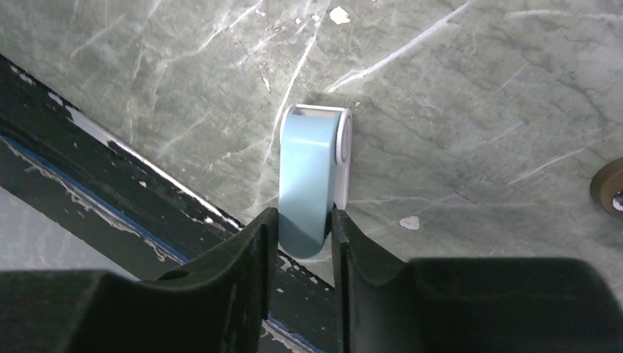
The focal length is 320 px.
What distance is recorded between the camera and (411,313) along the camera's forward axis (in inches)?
1.30

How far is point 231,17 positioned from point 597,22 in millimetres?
144

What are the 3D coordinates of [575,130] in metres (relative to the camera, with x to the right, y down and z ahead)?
(0.105, -0.018, 0.128)

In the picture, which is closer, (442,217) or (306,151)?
(306,151)

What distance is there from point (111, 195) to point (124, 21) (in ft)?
0.410

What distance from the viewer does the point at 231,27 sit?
0.149 m

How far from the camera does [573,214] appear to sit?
14.3cm

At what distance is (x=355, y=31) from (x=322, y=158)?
5.6 centimetres

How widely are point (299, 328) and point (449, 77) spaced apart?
0.197 meters

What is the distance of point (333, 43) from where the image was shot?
14.0cm

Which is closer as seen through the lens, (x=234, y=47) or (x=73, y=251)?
(x=234, y=47)

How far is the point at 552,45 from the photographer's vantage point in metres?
0.117

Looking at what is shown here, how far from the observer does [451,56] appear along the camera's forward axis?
128 mm

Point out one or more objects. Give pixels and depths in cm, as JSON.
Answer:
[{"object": "black rail", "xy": [111, 169], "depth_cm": 21.7}]

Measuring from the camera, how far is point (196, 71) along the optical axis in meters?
0.165

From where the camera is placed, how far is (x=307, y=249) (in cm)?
14.2

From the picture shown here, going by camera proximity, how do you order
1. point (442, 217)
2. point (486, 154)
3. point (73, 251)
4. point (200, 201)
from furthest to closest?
point (73, 251) > point (200, 201) > point (442, 217) > point (486, 154)

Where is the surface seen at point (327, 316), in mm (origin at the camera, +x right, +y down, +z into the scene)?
(7, 98, 221)
